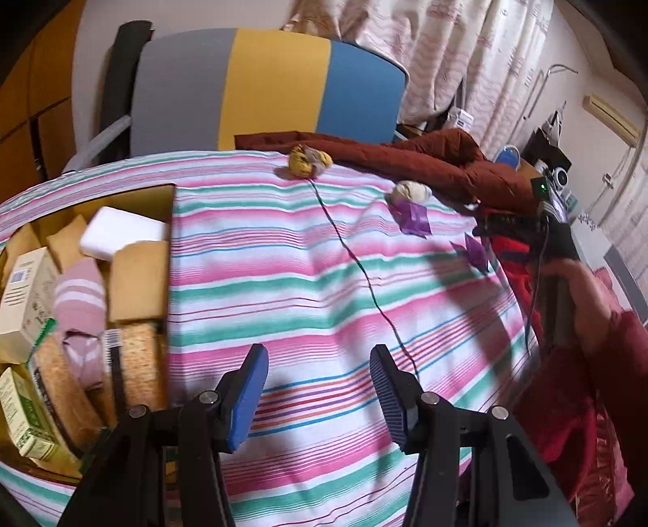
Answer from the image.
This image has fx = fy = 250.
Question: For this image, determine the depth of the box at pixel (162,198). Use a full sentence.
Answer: Looking through the camera, the box at pixel (162,198) is about 22.2 cm away.

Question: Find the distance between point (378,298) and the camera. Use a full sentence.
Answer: Point (378,298) appears at a camera distance of 24.3 cm.

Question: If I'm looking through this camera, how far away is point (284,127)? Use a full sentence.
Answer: The range from the camera to point (284,127) is 81.2 cm.

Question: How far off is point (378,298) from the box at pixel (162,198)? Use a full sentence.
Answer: The 3D distance between the box at pixel (162,198) and point (378,298) comes to 25.4 cm.

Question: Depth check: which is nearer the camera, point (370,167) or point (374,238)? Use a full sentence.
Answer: For point (370,167) versus point (374,238), closer to the camera is point (374,238).

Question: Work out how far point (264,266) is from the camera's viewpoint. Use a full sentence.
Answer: The range from the camera to point (264,266) is 24.0 cm.

